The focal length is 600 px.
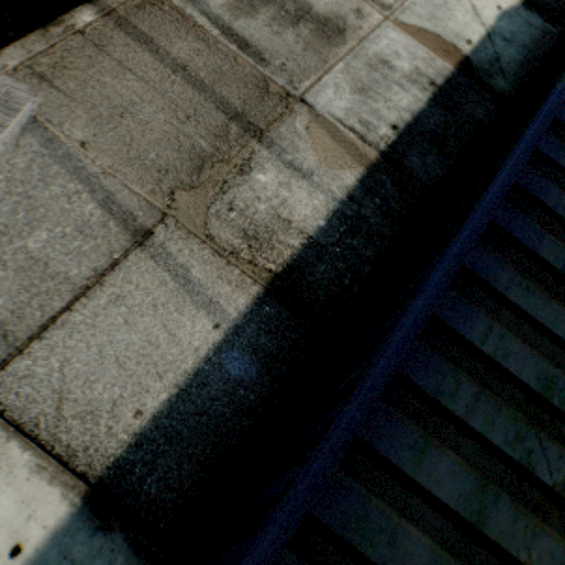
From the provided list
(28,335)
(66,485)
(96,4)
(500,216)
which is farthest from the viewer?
(96,4)

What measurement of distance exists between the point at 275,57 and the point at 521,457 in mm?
5432

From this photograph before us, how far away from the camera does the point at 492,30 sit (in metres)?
7.44

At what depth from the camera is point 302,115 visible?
635 cm

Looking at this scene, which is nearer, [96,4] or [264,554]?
[264,554]

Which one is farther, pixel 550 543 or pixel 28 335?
pixel 28 335

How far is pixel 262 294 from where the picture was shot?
554 cm

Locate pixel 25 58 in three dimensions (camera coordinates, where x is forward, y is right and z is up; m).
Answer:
(6.02, -2.40, 2.17)

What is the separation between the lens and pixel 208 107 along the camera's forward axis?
20.3 ft

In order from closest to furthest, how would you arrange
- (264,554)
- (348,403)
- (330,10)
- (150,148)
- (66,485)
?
(264,554)
(348,403)
(66,485)
(150,148)
(330,10)

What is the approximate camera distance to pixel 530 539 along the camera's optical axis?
223cm

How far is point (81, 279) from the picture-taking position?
534 centimetres

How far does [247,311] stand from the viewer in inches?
215

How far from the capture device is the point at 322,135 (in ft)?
20.7

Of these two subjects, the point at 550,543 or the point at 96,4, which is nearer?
the point at 550,543

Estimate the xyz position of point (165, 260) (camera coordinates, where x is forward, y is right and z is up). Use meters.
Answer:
(5.51, -0.97, 0.22)

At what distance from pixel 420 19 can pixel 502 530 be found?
671 cm

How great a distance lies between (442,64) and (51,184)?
15.1 feet

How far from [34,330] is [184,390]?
1227 millimetres

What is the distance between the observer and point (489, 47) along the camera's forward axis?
7304mm

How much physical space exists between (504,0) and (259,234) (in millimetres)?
5262

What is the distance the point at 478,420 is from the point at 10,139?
4.93 metres

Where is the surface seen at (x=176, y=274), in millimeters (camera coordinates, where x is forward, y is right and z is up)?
(5484, -873, 110)
